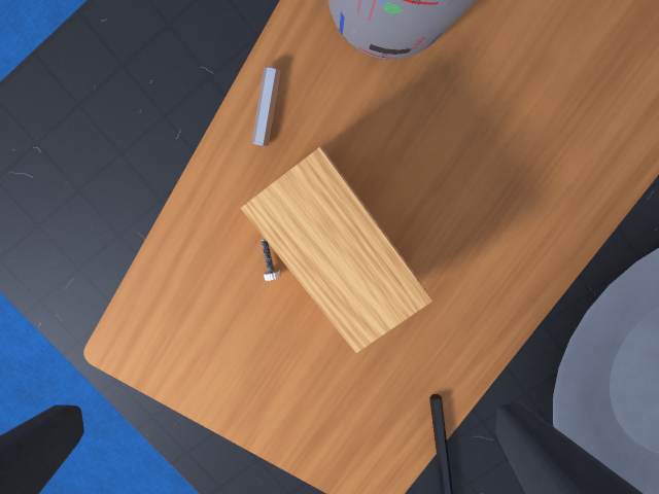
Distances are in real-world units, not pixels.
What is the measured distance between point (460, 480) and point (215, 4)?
320 mm

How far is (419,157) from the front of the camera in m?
0.25

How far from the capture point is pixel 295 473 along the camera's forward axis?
0.959 ft

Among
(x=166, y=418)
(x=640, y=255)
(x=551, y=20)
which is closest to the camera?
(x=551, y=20)

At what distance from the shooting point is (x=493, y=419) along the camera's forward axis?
0.28 meters

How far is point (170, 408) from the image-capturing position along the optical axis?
0.924 feet

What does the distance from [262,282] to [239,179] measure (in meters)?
0.06

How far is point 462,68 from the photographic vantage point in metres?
0.24

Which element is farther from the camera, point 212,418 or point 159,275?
point 212,418

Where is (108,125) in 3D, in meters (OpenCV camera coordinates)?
(-0.121, -0.067, 0.244)

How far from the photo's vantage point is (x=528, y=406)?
28.1 centimetres

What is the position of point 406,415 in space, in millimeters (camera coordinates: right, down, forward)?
(48, 106, 283)

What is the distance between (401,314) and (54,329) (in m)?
0.21

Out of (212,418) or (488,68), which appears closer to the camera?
(488,68)

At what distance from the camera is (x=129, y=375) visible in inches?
10.90

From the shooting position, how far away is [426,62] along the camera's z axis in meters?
0.24

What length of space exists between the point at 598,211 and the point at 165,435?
296 millimetres
